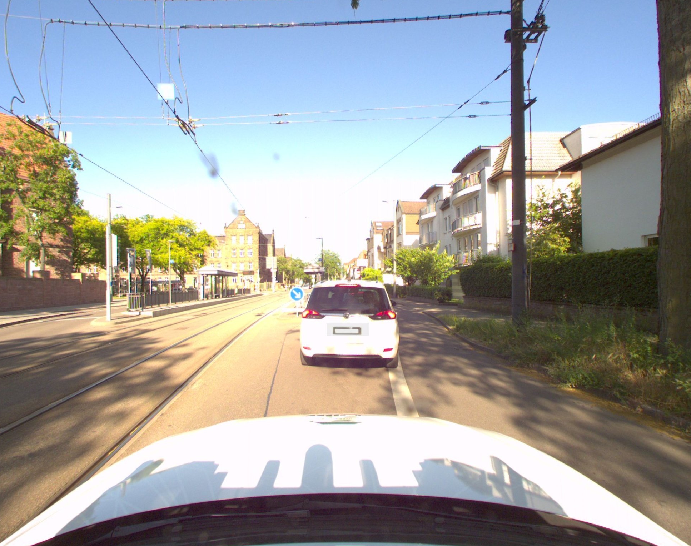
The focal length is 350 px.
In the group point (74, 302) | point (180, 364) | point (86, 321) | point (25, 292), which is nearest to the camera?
point (180, 364)

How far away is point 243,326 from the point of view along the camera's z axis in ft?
42.4

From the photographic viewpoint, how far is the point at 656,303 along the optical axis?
197 inches

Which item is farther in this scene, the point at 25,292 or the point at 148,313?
the point at 25,292

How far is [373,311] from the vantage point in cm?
595

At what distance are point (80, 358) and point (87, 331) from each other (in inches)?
221

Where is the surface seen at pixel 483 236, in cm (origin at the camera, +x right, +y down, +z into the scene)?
(1002, -263, 2605)

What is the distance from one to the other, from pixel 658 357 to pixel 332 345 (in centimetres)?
432

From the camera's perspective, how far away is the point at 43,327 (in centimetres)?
1299

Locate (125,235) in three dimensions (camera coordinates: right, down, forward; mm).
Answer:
(-33224, -5530, 50720)

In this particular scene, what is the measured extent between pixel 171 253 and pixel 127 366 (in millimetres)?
48861

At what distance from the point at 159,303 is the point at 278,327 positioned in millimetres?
14558

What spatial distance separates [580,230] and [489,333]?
13491 mm

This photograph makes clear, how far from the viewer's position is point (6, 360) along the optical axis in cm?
731

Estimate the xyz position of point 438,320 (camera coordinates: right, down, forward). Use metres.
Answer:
(3.90, 2.01, 14.88)

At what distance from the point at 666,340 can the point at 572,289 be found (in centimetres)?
703

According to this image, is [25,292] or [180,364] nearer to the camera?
[180,364]

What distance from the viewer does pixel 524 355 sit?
649cm

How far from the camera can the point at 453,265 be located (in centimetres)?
2785

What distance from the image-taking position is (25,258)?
33328 mm

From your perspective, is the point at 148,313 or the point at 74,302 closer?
the point at 148,313

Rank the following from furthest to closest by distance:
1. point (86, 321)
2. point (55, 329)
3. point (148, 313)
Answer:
point (148, 313), point (86, 321), point (55, 329)

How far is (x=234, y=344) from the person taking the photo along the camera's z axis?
8.84 m
